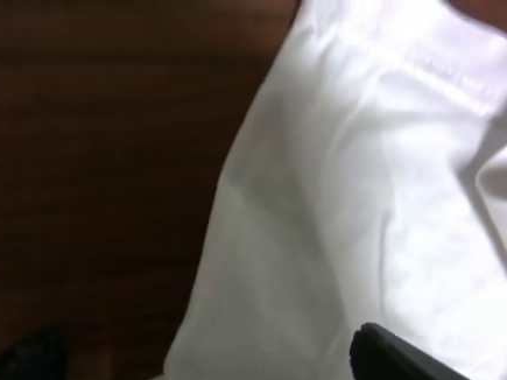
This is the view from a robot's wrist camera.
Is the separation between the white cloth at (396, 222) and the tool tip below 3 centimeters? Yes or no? no
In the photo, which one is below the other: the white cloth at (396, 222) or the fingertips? the fingertips
